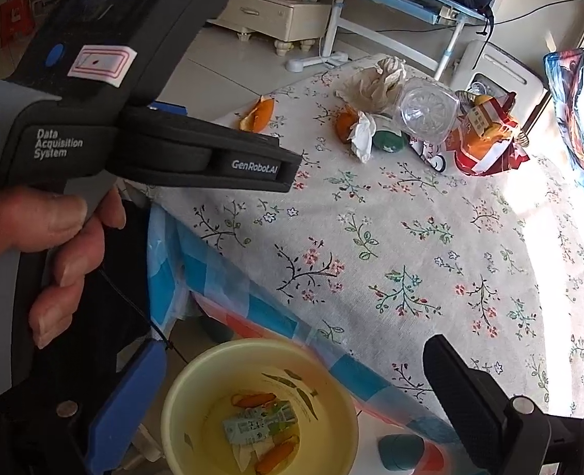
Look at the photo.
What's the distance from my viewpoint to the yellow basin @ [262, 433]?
About 46.1 centimeters.

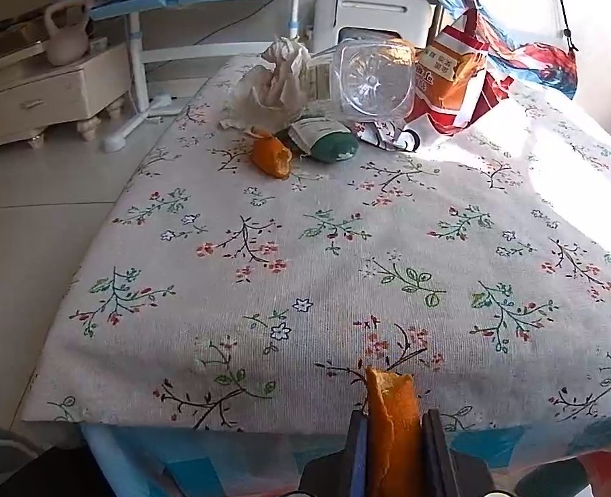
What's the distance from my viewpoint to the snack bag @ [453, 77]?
About 27.0 centimeters.

